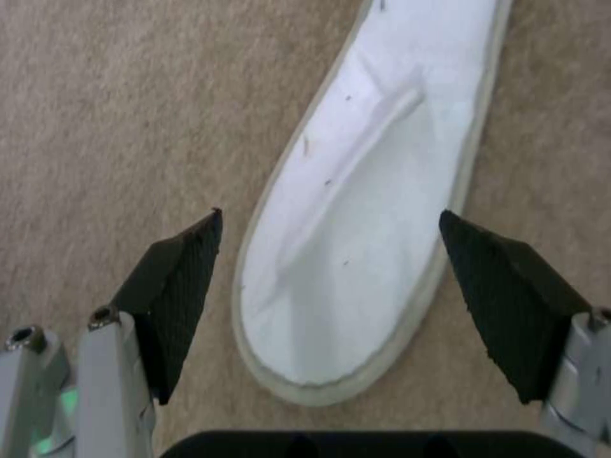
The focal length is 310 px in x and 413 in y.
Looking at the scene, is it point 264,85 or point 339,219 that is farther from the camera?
point 264,85

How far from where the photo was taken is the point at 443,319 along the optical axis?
16.6cm

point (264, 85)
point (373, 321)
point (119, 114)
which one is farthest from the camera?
point (119, 114)

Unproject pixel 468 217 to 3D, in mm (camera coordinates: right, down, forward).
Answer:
(91, -5, 173)

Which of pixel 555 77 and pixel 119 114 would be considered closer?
pixel 555 77

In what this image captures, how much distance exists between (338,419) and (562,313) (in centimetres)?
12.5

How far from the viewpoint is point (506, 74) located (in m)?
0.182

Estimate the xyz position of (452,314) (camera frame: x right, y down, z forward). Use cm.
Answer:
(7.9, 3.5, 16.5)

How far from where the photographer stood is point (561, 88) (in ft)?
0.564

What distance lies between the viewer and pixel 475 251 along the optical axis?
0.344ft

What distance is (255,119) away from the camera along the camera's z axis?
0.231m

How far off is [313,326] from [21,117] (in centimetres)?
36.8

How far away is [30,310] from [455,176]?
13.29 inches

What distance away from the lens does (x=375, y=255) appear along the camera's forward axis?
0.535ft

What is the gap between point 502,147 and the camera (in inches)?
6.88

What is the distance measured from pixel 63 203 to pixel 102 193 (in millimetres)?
46

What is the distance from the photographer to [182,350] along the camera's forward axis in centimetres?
9.1

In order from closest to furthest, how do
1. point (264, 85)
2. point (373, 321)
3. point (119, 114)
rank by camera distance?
point (373, 321) < point (264, 85) < point (119, 114)

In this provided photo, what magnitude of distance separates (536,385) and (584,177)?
12.8cm

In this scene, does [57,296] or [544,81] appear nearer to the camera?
[544,81]

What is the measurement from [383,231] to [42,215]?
308 mm

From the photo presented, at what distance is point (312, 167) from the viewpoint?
18.1cm

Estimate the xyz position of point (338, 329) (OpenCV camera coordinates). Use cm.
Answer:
(1.7, 4.0, 16.0)
